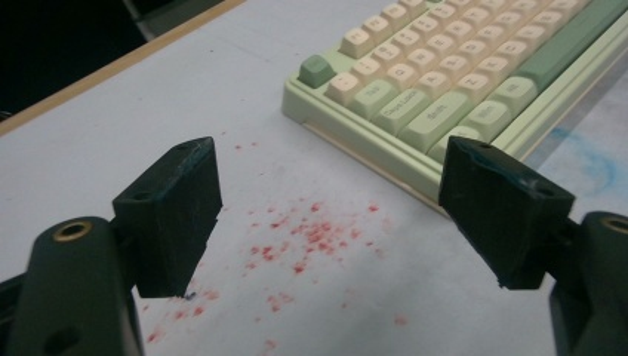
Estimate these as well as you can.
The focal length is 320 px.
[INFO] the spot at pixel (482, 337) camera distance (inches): 5
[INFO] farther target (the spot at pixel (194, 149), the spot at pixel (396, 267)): spot at pixel (396, 267)
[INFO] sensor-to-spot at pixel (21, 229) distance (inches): 9
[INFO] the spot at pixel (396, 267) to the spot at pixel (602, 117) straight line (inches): 6
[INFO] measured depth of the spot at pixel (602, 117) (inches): 7
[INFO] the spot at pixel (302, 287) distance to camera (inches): 6
